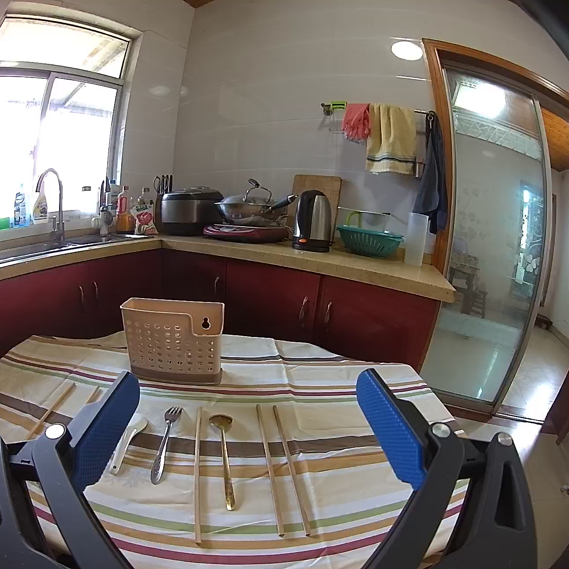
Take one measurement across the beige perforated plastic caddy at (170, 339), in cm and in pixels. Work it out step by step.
Real span: about 15.7 cm
Edge pixels: (168, 381), (173, 301)
Span in the image = sqrt((173 - 168)^2 + (381 - 301)^2) = 80 px
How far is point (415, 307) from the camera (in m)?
0.677
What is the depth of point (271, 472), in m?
0.305
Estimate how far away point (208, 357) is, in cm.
48.0
